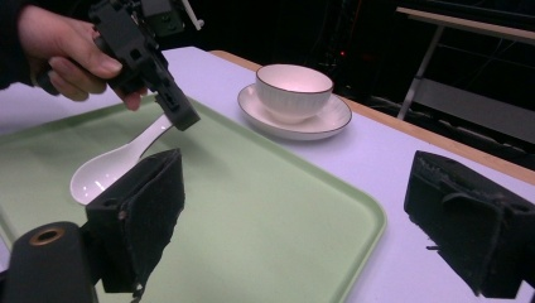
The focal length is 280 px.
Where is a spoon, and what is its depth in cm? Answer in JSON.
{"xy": [105, 168], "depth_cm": 27.6}
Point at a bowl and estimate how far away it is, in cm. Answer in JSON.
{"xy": [303, 97], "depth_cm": 36.5}
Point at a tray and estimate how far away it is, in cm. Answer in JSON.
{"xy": [279, 229], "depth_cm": 26.2}
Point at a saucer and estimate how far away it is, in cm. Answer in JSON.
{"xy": [326, 124], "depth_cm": 42.2}
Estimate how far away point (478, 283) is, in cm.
6.7
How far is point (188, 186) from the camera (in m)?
0.294
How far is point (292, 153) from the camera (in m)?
0.348
